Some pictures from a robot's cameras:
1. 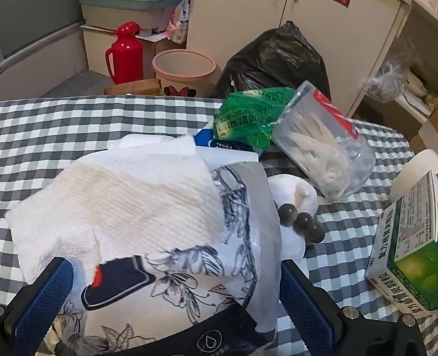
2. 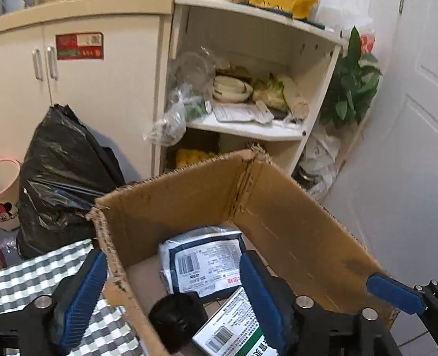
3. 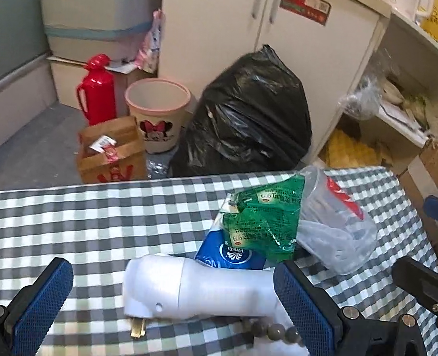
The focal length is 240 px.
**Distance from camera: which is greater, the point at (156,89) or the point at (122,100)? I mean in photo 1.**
point at (156,89)

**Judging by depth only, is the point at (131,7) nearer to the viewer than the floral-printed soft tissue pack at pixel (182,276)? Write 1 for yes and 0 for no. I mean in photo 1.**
0

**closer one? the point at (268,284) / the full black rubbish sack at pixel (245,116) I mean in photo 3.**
point at (268,284)

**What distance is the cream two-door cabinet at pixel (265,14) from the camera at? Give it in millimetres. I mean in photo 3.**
625

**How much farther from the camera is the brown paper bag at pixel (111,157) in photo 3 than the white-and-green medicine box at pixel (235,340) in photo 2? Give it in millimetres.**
408

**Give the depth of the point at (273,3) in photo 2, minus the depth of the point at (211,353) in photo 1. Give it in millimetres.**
512

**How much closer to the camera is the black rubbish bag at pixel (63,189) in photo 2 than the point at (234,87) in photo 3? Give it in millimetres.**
101

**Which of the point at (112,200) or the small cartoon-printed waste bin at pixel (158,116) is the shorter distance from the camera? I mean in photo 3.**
point at (112,200)

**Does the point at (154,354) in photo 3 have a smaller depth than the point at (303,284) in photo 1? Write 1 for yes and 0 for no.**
0

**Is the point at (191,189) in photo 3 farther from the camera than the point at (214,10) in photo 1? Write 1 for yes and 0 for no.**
0

